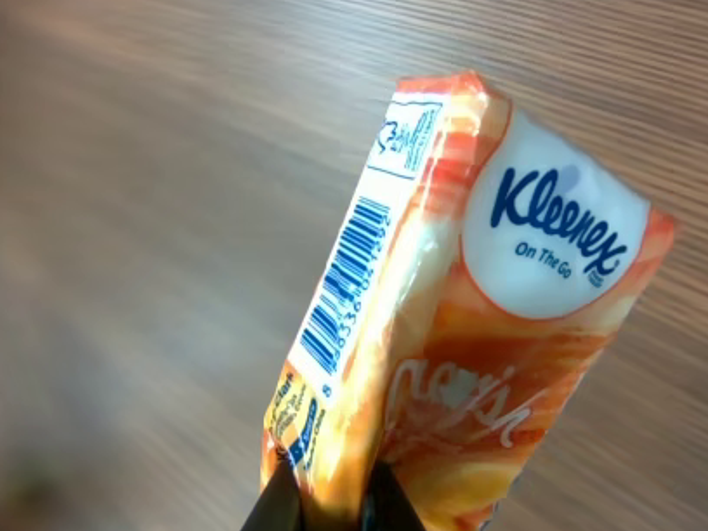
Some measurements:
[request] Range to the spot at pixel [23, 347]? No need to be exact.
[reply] 36 cm
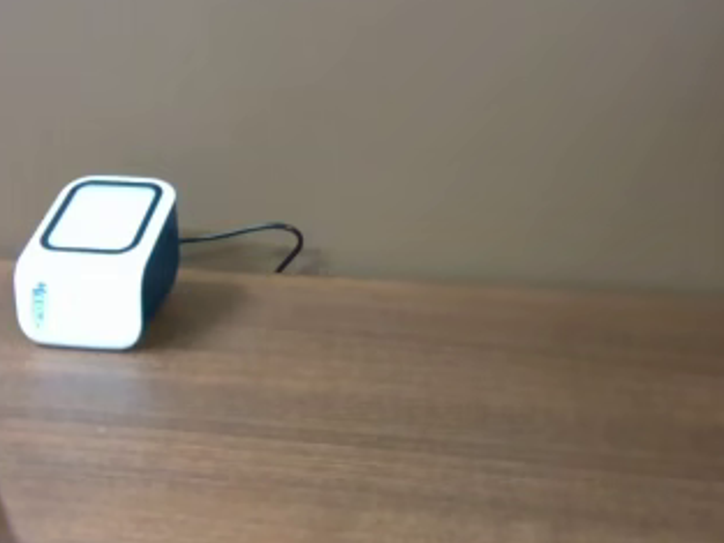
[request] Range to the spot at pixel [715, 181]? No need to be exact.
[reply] 59 cm
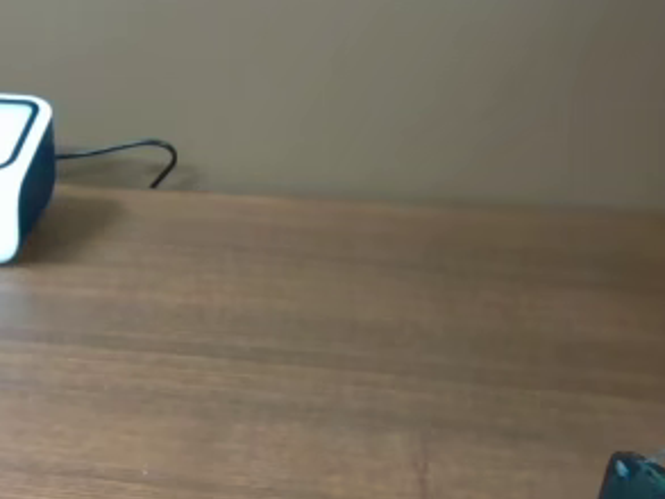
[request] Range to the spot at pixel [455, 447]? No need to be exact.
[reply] 38 cm
